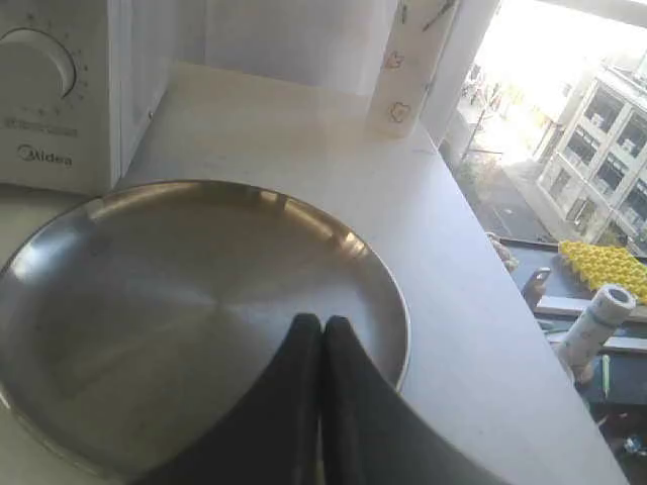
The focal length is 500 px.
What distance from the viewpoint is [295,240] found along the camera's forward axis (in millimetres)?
427

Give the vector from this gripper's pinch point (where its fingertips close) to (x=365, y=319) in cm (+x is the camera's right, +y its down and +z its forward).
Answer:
(3.3, 4.1, 25.0)

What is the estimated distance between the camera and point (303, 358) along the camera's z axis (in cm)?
9.4

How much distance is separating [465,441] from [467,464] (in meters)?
0.278

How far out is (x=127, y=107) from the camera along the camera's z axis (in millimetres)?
403

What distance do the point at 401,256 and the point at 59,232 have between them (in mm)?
278

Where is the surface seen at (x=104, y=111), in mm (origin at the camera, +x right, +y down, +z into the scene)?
(-152, -77, 351)

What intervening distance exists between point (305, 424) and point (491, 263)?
17.25 inches

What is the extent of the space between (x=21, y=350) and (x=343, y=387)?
0.267 meters

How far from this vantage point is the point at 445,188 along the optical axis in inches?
22.97

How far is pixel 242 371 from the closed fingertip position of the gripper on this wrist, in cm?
20.8

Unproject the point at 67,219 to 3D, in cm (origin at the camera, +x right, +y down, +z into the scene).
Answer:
(-18.4, -0.2, 36.2)

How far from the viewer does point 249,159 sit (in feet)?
1.752

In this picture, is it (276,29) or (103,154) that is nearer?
(103,154)

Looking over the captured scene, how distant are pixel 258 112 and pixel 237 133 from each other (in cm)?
7.5

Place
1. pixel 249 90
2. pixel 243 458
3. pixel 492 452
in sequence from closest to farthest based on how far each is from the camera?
pixel 243 458
pixel 492 452
pixel 249 90

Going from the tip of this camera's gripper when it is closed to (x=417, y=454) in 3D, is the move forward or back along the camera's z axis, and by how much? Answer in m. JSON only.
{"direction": "back", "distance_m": 0.054}

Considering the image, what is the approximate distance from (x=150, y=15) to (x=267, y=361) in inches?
12.27

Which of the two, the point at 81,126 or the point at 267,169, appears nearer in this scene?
the point at 81,126

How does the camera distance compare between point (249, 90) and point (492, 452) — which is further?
point (249, 90)

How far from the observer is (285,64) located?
2.762 ft

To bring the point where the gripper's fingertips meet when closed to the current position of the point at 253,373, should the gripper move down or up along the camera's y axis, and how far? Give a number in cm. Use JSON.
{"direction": "down", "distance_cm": 6.3}

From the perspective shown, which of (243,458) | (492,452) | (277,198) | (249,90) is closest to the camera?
(243,458)

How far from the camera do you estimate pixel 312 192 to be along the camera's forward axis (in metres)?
0.508

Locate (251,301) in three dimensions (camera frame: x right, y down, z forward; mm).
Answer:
(-52, 58, 361)

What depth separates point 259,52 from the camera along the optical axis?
32.65 inches

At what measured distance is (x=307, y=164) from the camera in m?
0.555
